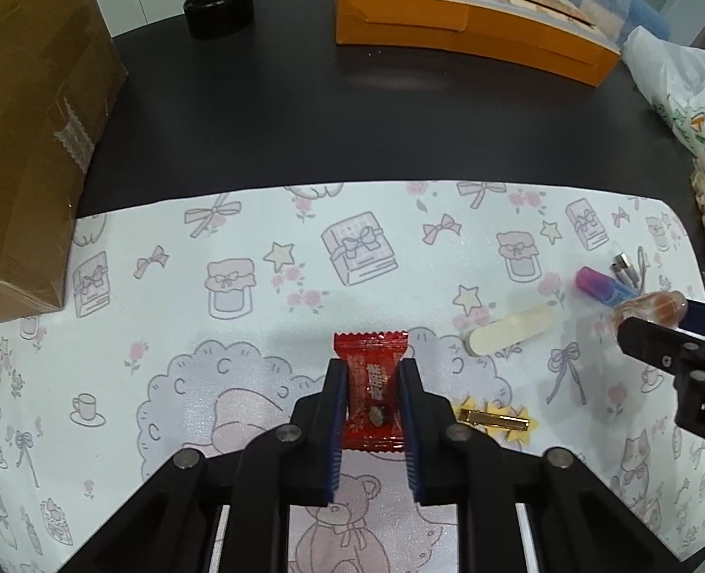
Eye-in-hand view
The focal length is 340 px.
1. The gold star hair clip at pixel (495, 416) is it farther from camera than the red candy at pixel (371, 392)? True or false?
true
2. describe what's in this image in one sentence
A black two-finger gripper is positioned around a small red packet over a white mat with bows, bears and books printed on it, with some small items to the right and boxes around the edges of a dark table.
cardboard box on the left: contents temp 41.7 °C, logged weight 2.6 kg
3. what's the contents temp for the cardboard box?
41.7 °C
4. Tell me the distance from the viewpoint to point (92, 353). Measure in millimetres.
172 millimetres or so.
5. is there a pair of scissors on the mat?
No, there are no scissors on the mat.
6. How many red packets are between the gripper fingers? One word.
One
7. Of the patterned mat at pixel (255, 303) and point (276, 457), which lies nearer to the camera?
Point (276, 457), by the look of it.
